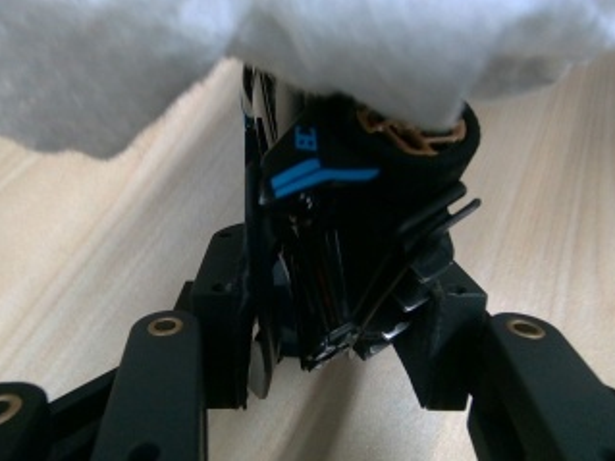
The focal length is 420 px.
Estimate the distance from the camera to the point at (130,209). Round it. 5 in
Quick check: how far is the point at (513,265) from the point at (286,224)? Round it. 4 in
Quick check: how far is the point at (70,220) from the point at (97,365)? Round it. 2 in
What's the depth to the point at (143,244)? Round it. 5 in
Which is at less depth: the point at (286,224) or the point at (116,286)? the point at (286,224)
